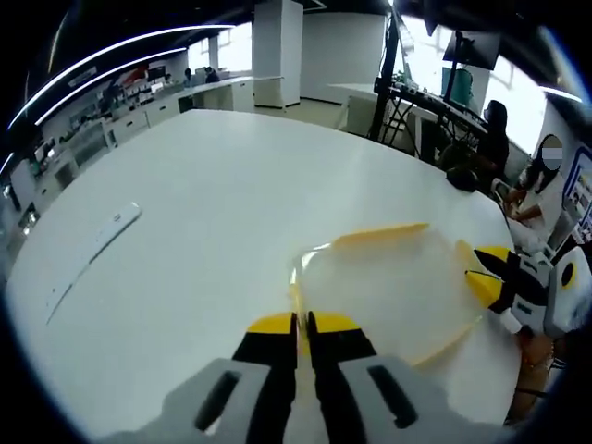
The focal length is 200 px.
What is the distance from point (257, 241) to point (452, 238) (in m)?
0.256

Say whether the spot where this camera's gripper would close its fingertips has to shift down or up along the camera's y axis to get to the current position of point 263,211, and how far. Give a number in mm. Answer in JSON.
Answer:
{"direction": "up", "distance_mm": 62}

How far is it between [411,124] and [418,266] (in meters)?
2.193

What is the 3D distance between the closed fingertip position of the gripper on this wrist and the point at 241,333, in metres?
0.058

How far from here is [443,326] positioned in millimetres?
121

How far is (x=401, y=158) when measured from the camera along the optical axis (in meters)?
0.362

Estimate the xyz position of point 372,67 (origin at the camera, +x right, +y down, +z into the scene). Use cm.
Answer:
(146.9, -312.7, 285.4)

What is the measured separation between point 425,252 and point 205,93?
325.1 cm

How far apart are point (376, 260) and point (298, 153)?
0.777ft

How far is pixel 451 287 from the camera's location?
0.150m

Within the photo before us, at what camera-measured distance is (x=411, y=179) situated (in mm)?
302

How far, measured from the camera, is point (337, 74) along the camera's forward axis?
3.279 meters

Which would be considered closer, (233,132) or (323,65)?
(233,132)

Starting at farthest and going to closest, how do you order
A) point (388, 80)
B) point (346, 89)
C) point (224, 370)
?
1. point (346, 89)
2. point (388, 80)
3. point (224, 370)

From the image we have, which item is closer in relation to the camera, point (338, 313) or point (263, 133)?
point (338, 313)

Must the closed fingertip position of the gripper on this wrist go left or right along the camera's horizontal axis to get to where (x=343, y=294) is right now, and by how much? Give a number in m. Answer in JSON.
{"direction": "right", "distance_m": 0.040}

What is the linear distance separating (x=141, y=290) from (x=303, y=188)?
23.7 cm

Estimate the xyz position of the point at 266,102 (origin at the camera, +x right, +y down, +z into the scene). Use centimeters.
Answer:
(-68.1, -242.5, 340.1)

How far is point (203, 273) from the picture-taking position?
0.166 metres

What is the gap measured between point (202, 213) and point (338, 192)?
0.589 ft

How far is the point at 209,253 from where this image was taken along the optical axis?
0.596 feet

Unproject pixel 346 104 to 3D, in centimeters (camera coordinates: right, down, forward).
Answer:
(46.3, -117.8, 166.6)

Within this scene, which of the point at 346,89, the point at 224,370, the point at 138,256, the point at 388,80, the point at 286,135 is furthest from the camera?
the point at 346,89

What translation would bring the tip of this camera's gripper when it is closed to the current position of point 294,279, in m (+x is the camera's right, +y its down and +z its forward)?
(-0.003, 0.002, 0.044)

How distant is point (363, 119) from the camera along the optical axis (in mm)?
2169

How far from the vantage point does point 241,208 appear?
22.9 centimetres

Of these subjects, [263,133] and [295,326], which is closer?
[295,326]
